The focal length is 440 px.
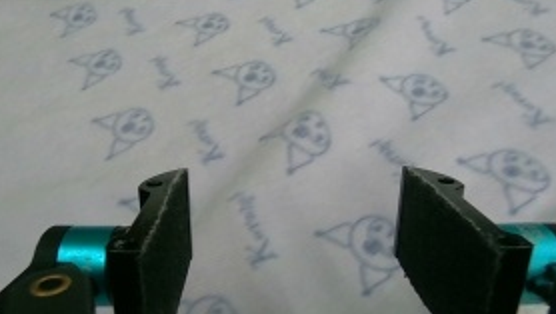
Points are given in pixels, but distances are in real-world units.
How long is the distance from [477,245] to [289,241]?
8.6 centimetres

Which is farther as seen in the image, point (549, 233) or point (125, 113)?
point (125, 113)

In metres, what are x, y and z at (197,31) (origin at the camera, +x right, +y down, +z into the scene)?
(-0.046, -0.070, 0.246)

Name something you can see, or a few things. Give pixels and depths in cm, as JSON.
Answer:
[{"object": "cloth", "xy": [307, 67], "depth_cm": 21.9}]

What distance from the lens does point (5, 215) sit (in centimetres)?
16.8

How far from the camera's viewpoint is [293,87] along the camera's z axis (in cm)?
20.9

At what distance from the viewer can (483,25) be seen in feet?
0.763

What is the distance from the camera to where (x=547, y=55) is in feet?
0.700

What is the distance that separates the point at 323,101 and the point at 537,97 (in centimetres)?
9.1

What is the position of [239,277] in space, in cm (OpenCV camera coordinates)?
(-1.3, 4.1, 14.6)

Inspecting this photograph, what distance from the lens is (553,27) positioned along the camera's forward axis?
8.94 inches

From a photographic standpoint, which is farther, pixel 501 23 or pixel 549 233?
pixel 501 23

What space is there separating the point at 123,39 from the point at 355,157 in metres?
0.153

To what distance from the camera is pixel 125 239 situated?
0.072m

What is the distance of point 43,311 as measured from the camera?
5.8cm

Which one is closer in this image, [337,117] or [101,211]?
[101,211]

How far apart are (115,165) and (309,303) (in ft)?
0.333

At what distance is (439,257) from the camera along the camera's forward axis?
3.41 inches
